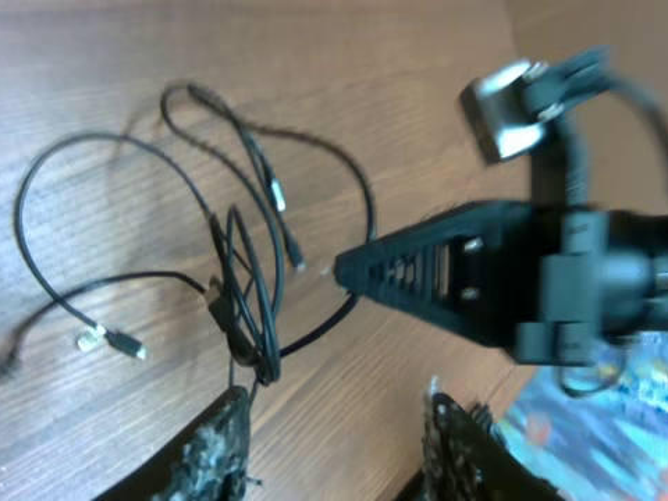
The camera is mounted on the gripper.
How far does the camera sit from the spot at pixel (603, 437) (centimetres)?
approx. 101.8 centimetres
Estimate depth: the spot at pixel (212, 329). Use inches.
approx. 16.2 inches
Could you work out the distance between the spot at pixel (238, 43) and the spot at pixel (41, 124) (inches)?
approx. 7.9 inches
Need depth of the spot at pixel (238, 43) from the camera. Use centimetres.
approx. 45.0 centimetres
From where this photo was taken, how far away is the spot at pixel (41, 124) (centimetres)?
approx. 33.7 centimetres
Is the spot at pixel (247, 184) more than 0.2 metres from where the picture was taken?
yes
